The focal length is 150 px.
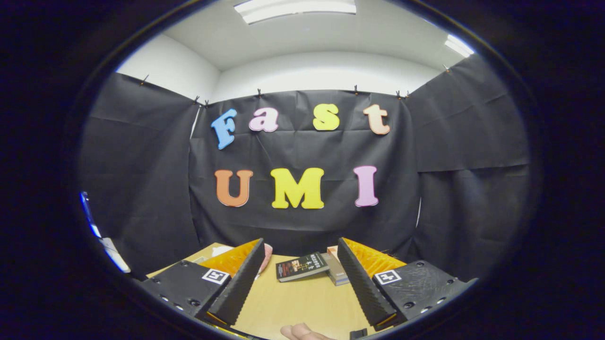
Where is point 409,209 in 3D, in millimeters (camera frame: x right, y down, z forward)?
(751, 305, 907)

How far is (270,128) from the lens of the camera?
1.105 meters

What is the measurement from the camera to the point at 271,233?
0.984m

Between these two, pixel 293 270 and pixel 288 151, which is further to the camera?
pixel 288 151

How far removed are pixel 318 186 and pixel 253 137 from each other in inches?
25.81

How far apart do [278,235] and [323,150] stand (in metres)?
0.760

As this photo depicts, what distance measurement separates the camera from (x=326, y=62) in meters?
1.258

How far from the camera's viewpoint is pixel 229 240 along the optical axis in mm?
996

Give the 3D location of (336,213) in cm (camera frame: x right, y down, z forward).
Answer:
(19.7, 30.2, 96.5)

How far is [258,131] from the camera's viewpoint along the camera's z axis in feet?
3.646

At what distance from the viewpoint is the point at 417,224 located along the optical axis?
0.868m

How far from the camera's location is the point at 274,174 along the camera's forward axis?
1.049m

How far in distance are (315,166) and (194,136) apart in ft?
3.862

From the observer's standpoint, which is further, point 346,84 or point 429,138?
point 346,84

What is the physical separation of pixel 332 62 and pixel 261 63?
2.967 feet

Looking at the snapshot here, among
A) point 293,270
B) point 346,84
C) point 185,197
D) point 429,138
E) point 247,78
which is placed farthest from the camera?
point 247,78

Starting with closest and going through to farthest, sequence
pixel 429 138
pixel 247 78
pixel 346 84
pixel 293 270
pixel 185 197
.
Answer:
pixel 293 270 < pixel 429 138 < pixel 185 197 < pixel 346 84 < pixel 247 78

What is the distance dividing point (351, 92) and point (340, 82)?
202mm

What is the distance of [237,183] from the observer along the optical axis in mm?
1068

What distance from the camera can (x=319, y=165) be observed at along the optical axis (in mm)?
1033

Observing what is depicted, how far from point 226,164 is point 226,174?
0.096 metres

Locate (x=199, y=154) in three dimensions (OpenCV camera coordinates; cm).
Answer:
(-94.6, -18.9, 109.2)

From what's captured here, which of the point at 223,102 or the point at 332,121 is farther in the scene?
the point at 223,102
